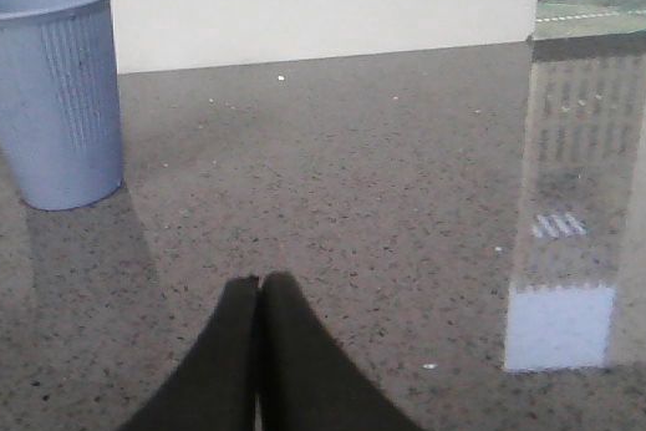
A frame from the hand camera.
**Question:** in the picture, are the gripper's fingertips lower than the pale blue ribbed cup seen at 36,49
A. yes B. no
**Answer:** A

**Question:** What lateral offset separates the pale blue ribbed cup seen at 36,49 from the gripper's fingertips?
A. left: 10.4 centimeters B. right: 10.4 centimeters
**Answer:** A

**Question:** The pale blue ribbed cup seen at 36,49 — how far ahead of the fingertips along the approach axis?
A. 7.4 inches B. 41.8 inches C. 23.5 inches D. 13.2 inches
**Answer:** A

